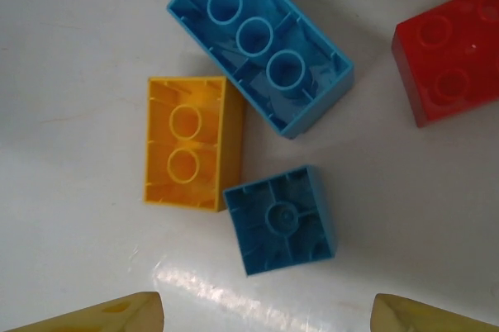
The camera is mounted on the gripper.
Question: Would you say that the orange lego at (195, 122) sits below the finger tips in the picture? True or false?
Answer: false

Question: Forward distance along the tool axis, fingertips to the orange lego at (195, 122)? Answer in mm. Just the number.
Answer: 51

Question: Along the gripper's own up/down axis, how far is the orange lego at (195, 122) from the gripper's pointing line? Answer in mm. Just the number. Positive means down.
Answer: -41

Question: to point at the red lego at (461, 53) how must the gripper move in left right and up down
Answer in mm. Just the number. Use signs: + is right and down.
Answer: [57, -67]

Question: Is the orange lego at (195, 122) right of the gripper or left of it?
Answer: left

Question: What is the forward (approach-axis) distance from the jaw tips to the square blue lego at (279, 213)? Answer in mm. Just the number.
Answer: 34

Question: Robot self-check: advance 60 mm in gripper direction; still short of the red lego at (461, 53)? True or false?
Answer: false

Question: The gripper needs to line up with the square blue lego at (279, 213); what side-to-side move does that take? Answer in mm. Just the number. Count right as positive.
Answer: 4

